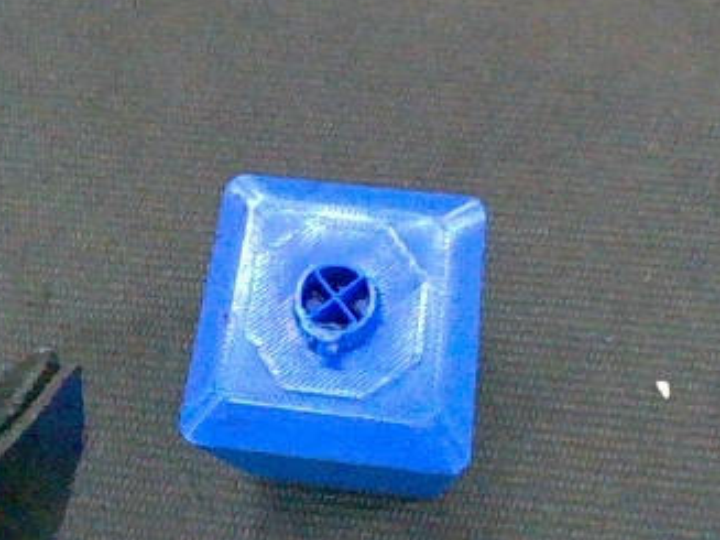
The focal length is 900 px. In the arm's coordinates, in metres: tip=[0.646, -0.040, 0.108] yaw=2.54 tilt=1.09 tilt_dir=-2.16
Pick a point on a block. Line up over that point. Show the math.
Block: at (340, 336)
Spot straight below the gripper: (444, 443)
Error right in the picture: about -0.014 m
Error up in the picture: about 0.016 m
Picture right, in the arm's axes = (cos(yaw), sin(yaw)) = (cos(2.54), sin(2.54)) = (-0.824, 0.566)
Picture up, in the arm's axes = (-sin(yaw), cos(yaw)) = (-0.566, -0.824)
Move = error right * picture right + error up * picture up = -0.014 * (-0.824, 0.566) + 0.016 * (-0.566, -0.824) = (0.002, -0.021) m
Goal = tip + move = (0.646, -0.040) + (0.002, -0.021) = (0.648, -0.061) m
Length of the move = sqrt(0.002^2 + (-0.021)^2) = 0.021 m
Lined up to begin with (within 0.02 m)? 0.021 >= 0.02, so no
